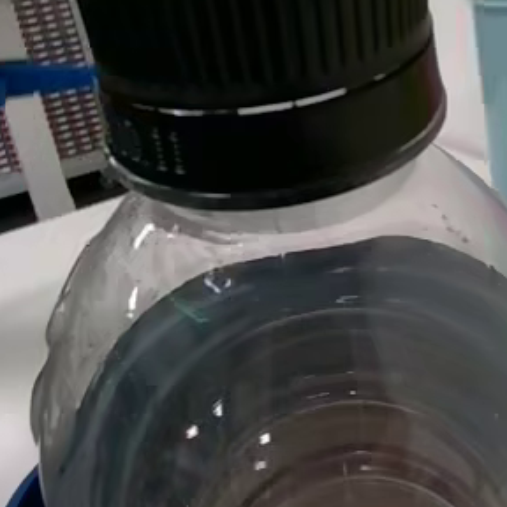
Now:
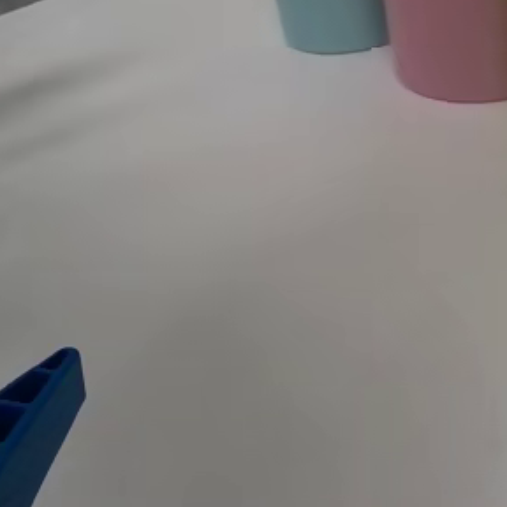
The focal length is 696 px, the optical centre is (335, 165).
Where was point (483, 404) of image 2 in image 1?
out of view
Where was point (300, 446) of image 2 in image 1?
out of view
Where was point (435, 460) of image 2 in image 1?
out of view
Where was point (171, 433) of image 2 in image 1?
out of view
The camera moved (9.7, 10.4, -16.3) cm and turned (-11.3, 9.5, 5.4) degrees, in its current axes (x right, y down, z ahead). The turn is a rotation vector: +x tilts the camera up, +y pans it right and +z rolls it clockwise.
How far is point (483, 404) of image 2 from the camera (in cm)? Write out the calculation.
In image 1: out of view, so can't triangulate
Depth ~ 31.5 cm
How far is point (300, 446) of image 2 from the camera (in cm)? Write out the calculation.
In image 1: out of view, so can't triangulate
Depth ~ 31.3 cm
